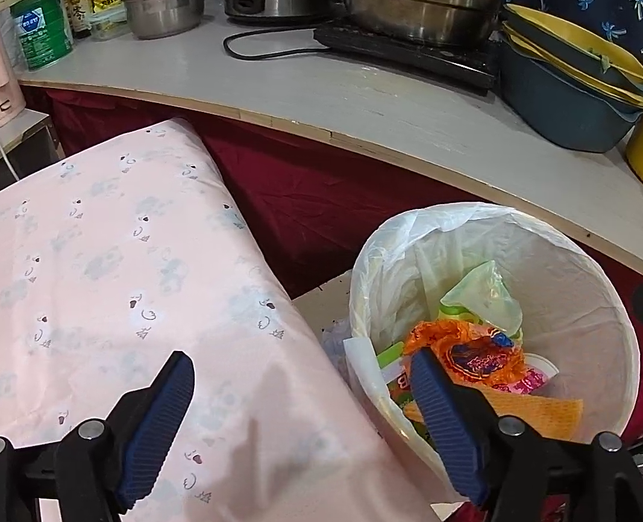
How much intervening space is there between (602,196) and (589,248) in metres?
0.08

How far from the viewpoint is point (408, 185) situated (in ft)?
1.40

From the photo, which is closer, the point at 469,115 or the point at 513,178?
the point at 513,178

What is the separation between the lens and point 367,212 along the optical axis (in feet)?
1.78

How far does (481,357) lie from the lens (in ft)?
0.99

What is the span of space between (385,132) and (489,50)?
305 millimetres

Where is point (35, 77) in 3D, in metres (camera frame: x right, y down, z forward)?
(-0.613, -0.397, 0.548)

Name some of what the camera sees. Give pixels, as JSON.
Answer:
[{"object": "orange foam net", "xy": [548, 412]}, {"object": "plastic liner", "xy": [617, 327]}]

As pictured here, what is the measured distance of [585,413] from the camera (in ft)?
0.80

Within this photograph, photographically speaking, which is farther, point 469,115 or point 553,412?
point 469,115

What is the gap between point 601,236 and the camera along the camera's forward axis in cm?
28.6

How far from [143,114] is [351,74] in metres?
0.33

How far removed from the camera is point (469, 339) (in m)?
0.26

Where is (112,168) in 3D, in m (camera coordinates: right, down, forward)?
(-0.233, -0.103, 0.358)

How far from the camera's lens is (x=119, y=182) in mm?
342

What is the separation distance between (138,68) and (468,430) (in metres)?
0.65

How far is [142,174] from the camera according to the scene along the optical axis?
35.0 cm

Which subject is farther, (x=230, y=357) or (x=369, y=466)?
(x=230, y=357)
